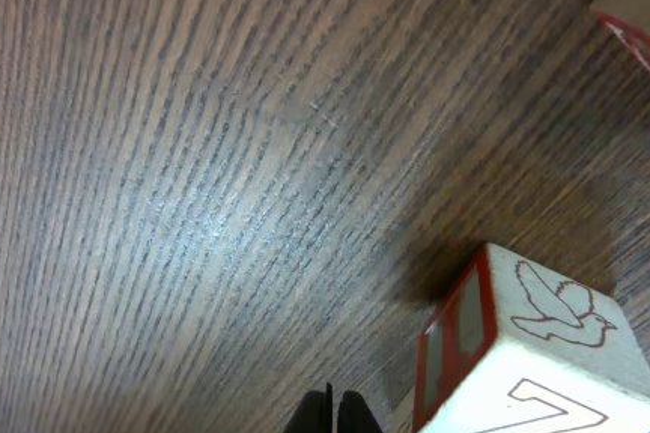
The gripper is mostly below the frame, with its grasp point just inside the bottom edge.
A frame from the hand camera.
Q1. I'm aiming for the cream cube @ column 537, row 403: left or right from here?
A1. Right for the cream cube @ column 537, row 403.

